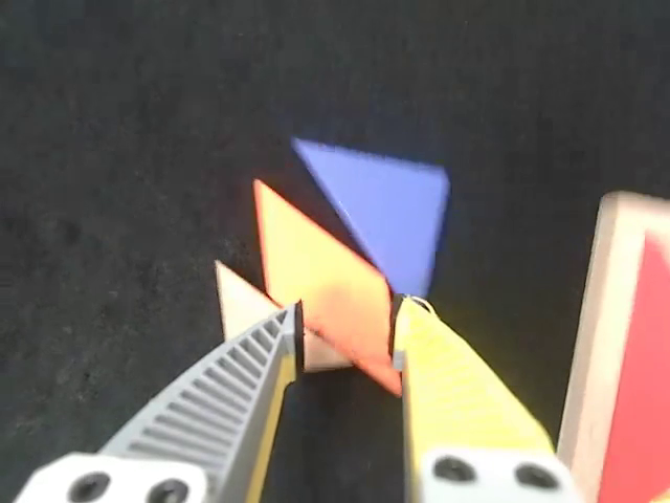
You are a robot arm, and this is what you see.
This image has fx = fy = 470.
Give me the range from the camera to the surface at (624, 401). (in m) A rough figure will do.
0.14 m
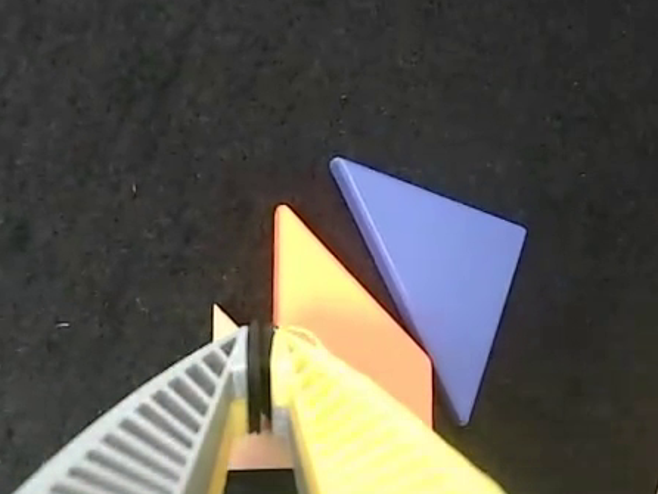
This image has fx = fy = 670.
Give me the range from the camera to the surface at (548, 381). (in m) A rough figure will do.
0.16 m
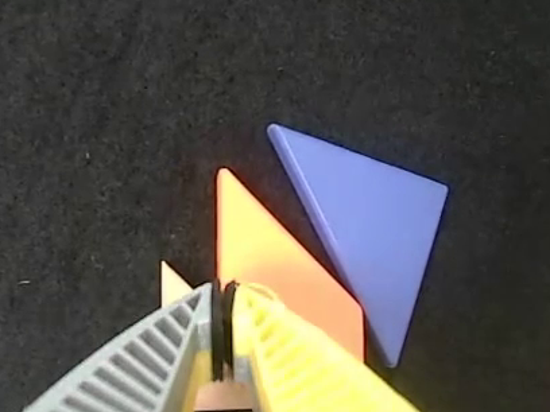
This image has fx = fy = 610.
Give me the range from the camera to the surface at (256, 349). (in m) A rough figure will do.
0.11 m
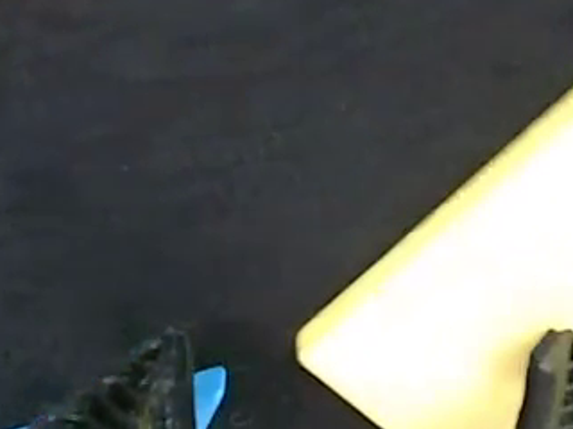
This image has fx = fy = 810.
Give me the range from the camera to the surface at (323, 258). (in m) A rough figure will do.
0.12 m
